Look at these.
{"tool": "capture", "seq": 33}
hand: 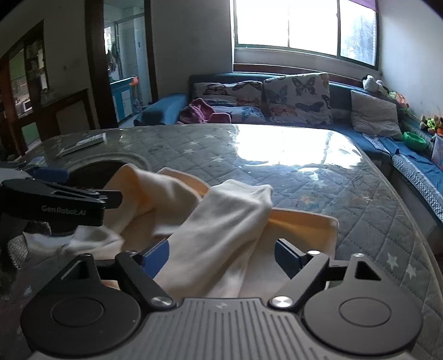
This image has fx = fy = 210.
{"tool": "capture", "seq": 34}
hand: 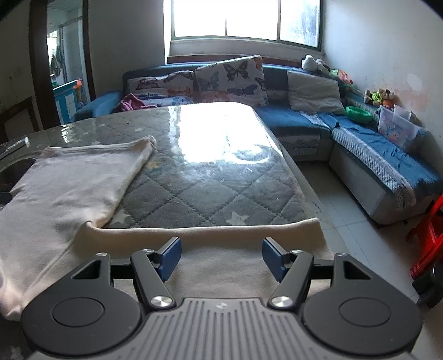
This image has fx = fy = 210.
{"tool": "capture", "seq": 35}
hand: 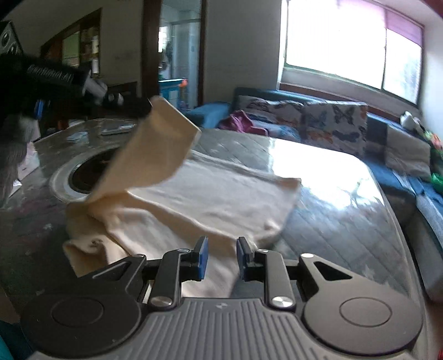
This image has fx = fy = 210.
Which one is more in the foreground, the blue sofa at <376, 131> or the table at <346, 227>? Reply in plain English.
I'd say the table.
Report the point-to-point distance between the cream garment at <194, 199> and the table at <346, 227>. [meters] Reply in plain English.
My estimate is 0.25m.
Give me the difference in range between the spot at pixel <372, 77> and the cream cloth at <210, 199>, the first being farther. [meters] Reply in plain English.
About 1.48m.
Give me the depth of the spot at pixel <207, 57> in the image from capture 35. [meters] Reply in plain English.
1.82m from the camera.
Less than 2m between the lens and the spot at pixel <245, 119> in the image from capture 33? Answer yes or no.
Yes.
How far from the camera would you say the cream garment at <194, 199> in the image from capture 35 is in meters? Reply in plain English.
I'd estimate 0.33m.
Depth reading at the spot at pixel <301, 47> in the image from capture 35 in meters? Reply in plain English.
The spot at pixel <301, 47> in the image from capture 35 sits about 2.00m away.
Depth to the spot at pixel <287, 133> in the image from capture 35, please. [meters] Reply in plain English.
Roughly 1.57m.
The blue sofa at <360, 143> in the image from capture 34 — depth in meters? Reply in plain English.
Estimated at 1.14m.
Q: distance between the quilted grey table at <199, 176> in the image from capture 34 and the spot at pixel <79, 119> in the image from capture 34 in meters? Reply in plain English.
1.30m or so.
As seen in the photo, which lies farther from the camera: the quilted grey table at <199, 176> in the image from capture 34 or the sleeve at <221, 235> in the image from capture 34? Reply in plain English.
The quilted grey table, I'd say.
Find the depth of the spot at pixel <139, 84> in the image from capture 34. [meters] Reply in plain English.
The depth is 1.52m.
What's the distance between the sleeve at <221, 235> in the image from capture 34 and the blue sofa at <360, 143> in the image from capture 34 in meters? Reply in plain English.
Somewhere around 1.39m.
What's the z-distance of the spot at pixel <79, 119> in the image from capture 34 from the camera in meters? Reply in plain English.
I'd estimate 1.07m.
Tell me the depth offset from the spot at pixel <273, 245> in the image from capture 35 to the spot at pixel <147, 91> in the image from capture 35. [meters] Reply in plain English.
It's 2.01m farther away.
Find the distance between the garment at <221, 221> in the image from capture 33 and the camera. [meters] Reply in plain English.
About 0.22m from the camera.
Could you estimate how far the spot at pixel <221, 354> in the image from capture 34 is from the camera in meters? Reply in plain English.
The depth is 0.04m.
